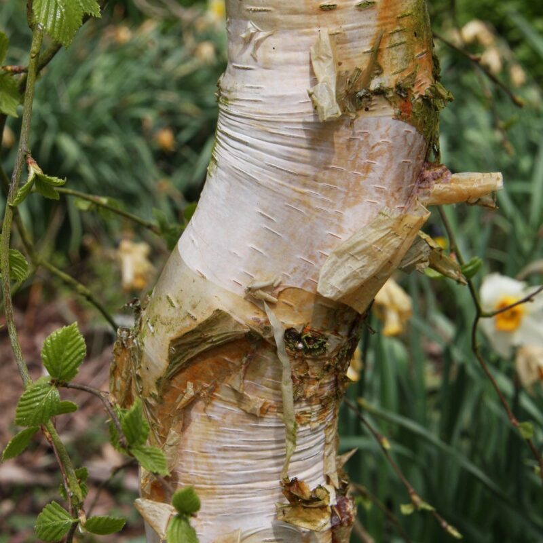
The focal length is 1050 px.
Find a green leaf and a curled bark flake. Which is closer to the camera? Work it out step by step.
Green leaf: pixel (64, 353), depth ~ 45.2 cm
Curled bark flake: pixel (284, 389), depth ~ 50.2 cm
Compare the depths: 45.2 < 50.2
Answer: green leaf
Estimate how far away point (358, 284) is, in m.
0.490
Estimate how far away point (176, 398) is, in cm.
51.5
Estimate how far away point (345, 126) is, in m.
0.480
